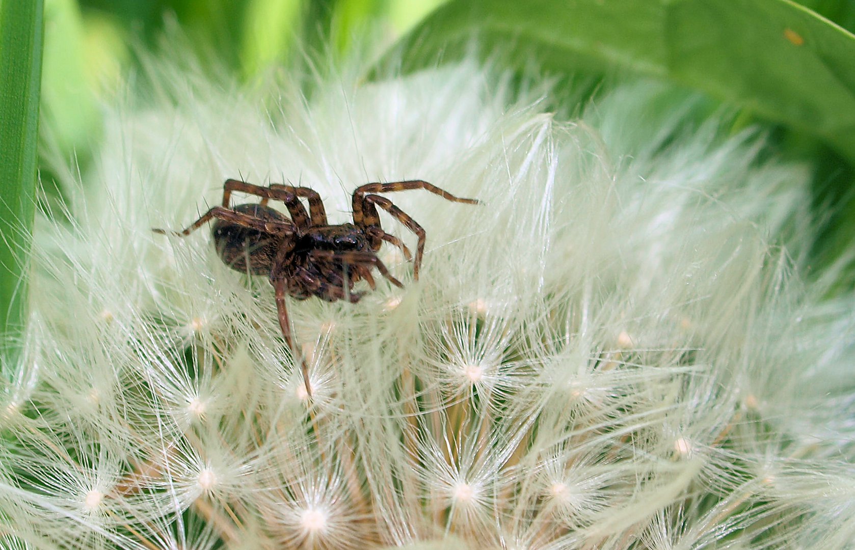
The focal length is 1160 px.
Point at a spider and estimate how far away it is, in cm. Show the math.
Position in the image: (311, 241)
Edge pixels: (155, 230), (478, 202)
Span in the image = √((478 − 155)² + (230 − 202)²) = 324 px
True span ≈ 1.5 cm
Distance = focal length × true span ÷ span in the image = 1160 × 1.5 ÷ 324 = 5.4 cm
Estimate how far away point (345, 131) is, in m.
0.060
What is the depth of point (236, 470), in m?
0.047
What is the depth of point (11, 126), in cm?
4.9
